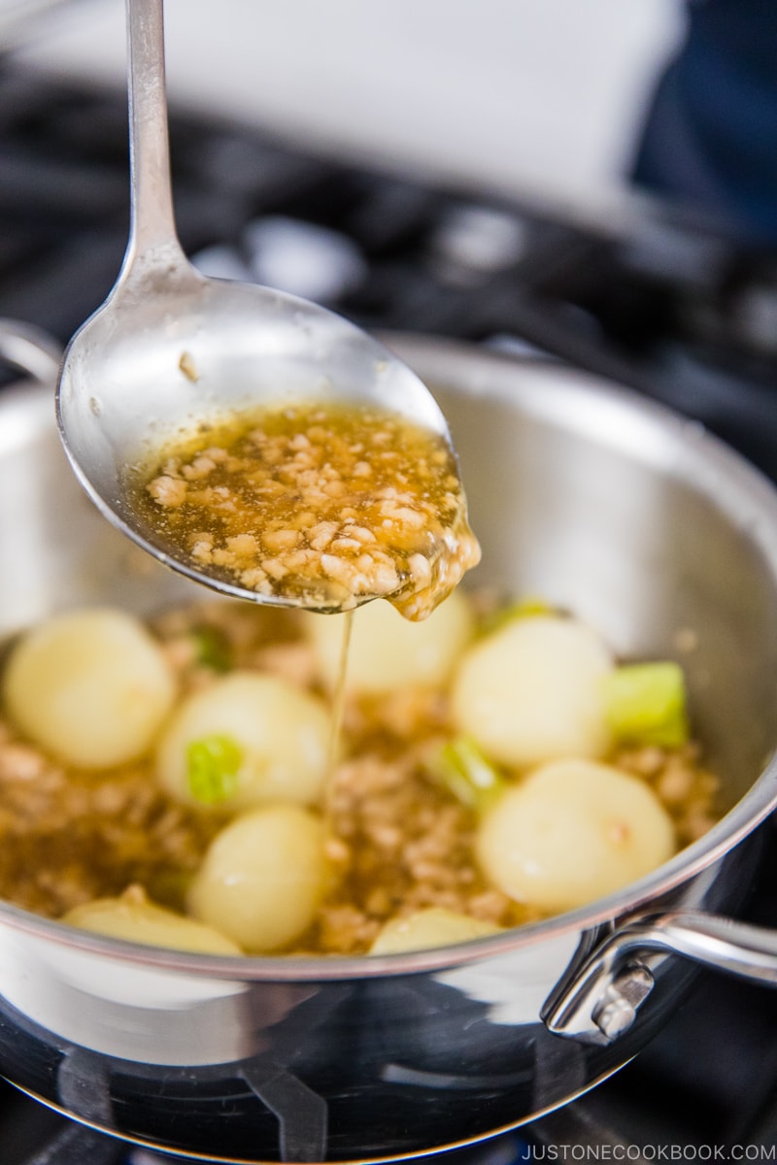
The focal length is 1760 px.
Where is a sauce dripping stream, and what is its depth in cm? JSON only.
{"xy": [336, 720], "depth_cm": 39.4}
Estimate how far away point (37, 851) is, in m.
0.397
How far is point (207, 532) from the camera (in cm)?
34.8
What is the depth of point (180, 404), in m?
0.373
